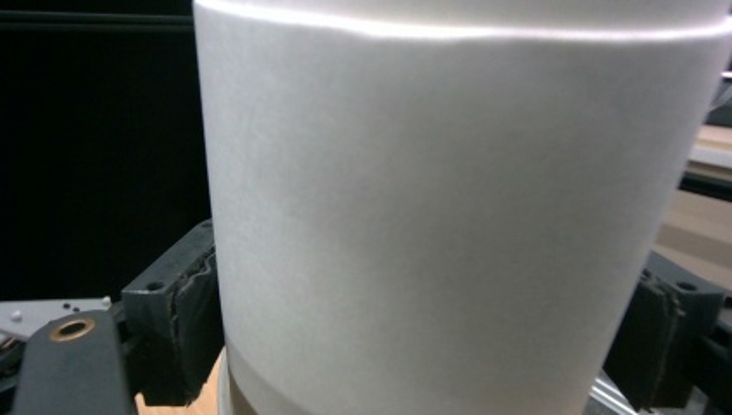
distance from camera to the spot at pixel (674, 206)?
(A) 117.2 centimeters
(B) 198.2 centimeters
A
From where the camera sits, does the spot at pixel (56, 305) lie nearer than the spot at pixel (713, 246)?
(A) Yes
(B) No
A
the depth at the spot at pixel (705, 201)?
(A) 56.9 centimeters
(B) 111.1 centimeters
B
Give me the depth of the spot at pixel (713, 225).
(A) 70.5 centimeters
(B) 111.1 centimeters
B
Is the spot at pixel (675, 246) in excess of 60 centimeters from the lens?
(A) No
(B) Yes
B
How far does the spot at pixel (682, 227) lie from the point of view of this shot?
(A) 389.8 centimeters
(B) 261.1 centimeters
(C) 174.8 centimeters
(D) 117.1 centimeters
D
